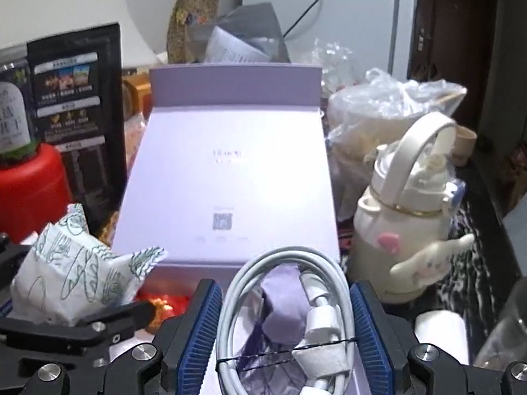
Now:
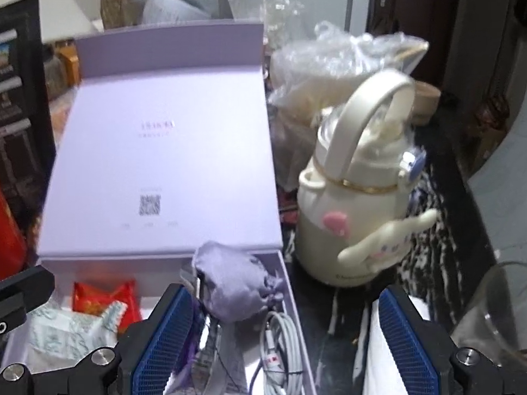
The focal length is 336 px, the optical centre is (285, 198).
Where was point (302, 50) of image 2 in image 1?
[356, 93]
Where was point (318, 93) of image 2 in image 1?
[371, 132]
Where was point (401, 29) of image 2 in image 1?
[440, 74]
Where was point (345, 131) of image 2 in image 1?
[399, 163]
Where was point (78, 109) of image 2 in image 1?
[151, 133]
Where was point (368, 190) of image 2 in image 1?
[417, 214]
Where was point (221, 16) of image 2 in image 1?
[280, 59]
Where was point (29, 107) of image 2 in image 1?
[105, 125]
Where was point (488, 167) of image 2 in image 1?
[520, 207]
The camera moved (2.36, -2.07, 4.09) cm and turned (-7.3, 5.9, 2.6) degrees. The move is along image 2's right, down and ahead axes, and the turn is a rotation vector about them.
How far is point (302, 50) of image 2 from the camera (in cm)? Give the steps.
Match in image 1: (356, 93)
Lens distortion: too large to triangulate
Estimated depth ≈ 34.1 cm
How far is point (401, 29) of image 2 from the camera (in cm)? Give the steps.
Match in image 1: (440, 74)
Lens distortion: too large to triangulate
Estimated depth ≈ 313.4 cm
